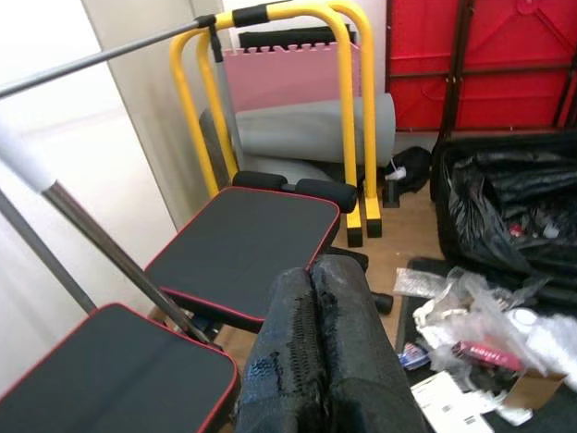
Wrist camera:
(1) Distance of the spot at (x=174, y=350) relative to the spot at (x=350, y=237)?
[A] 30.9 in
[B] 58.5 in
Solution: [A] 30.9 in
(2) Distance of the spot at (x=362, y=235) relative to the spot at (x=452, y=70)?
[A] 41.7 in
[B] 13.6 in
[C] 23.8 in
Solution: [C] 23.8 in
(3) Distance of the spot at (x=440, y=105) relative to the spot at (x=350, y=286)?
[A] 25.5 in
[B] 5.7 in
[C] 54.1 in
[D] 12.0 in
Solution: [C] 54.1 in
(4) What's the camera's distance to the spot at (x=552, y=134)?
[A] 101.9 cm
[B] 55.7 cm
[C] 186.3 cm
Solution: [A] 101.9 cm
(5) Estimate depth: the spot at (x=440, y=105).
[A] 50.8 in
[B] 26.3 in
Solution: [A] 50.8 in
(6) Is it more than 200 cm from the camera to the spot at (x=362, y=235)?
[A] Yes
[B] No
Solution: [B] No
